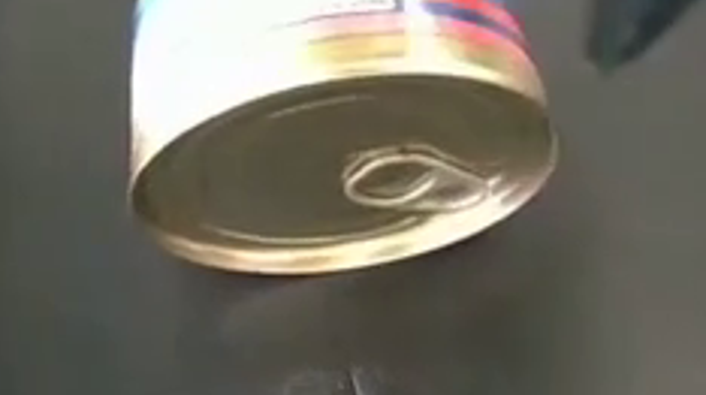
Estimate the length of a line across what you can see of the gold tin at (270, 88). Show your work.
Physical size ≈ 7.0 cm
Edges: (132, 116), (520, 39)
Apparent size = √((520 − 132)² + (116 − 39)²) = 396 px
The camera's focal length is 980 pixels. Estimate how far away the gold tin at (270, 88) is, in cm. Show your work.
Distance = focal length × physical size ÷ apparent size = 980 × 7.0 ÷ 396 = 17.3 cm
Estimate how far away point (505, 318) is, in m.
0.229
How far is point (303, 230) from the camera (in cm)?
20.2
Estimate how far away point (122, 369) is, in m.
0.235
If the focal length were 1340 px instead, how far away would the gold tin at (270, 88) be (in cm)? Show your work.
Distance = focal length × physical size ÷ apparent size = 1340 × 7.0 ÷ 396 = 23.7 cm
